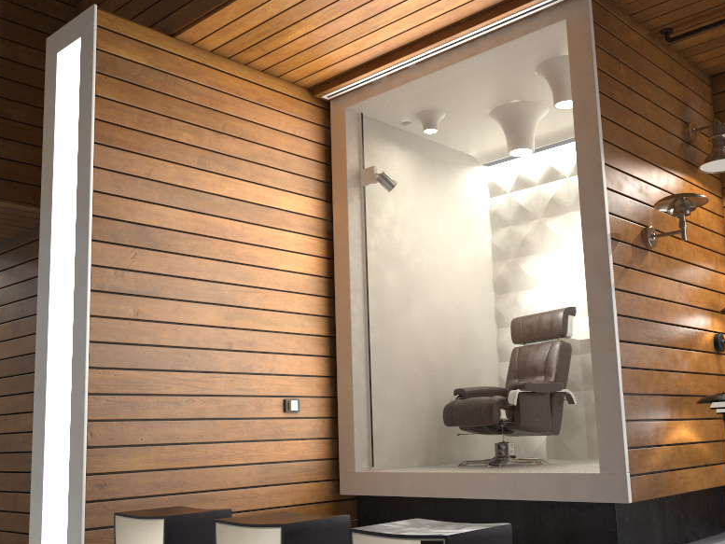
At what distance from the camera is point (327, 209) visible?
5702 mm

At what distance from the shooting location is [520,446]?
6.35 metres

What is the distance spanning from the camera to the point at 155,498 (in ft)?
14.5

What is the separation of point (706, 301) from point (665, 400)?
3.14ft

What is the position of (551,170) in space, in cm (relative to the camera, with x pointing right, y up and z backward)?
(148, 80, -645)

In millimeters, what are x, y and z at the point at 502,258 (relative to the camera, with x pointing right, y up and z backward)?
(1139, 106, -6692)

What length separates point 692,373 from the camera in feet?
15.7

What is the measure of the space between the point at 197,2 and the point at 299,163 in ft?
4.05

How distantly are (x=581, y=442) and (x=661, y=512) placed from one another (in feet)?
4.69

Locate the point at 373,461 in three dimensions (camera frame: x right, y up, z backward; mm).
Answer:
(73, -1237, -5359)

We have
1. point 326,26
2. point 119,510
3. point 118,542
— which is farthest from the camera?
point 326,26

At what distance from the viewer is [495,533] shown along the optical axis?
2624 millimetres

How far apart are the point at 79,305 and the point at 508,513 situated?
8.57 ft

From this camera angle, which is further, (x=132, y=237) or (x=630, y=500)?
(x=132, y=237)

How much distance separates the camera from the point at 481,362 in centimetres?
641

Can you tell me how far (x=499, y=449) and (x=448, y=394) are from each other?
2.24ft

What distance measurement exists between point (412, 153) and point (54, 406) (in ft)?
10.2

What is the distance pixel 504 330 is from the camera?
21.6ft

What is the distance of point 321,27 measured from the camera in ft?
16.1

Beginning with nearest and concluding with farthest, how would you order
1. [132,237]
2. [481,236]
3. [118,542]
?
1. [118,542]
2. [132,237]
3. [481,236]

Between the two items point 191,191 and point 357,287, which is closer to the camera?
point 191,191

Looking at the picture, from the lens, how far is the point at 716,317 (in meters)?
5.14

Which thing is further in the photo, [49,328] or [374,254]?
[374,254]
